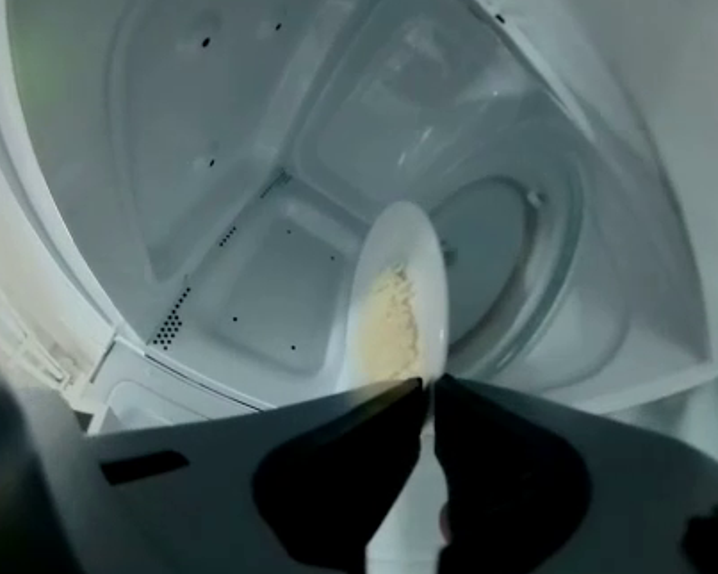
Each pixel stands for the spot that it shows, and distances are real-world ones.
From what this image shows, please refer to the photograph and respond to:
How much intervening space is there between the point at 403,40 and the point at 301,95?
0.114 metres

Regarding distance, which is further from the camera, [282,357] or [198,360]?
[282,357]

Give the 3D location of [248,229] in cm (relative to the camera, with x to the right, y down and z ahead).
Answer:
(-12.9, -6.3, 30.8)

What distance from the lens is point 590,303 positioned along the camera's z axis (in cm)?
8.7

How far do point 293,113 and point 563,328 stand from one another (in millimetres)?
302

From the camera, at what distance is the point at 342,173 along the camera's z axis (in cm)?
34.5

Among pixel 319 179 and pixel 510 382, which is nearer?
pixel 510 382

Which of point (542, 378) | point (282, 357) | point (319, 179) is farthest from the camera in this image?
point (319, 179)

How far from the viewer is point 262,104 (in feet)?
0.683

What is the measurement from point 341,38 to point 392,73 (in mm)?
60

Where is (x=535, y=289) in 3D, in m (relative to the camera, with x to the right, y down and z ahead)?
(0.082, 0.004, 0.109)

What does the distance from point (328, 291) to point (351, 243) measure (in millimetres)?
84

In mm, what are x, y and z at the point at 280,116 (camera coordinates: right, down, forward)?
(-87, -166, 243)

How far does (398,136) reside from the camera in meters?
0.272

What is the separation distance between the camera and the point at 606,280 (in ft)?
0.265

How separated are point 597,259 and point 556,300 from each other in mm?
27

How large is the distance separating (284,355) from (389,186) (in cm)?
23.5

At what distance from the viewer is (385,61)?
0.202 metres

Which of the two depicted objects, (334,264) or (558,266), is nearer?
(558,266)

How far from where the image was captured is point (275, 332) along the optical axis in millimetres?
284

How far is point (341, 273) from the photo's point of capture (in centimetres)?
36.4

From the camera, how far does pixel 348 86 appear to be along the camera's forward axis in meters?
0.238

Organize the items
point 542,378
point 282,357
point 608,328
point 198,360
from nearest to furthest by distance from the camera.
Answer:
point 608,328 < point 542,378 < point 198,360 < point 282,357
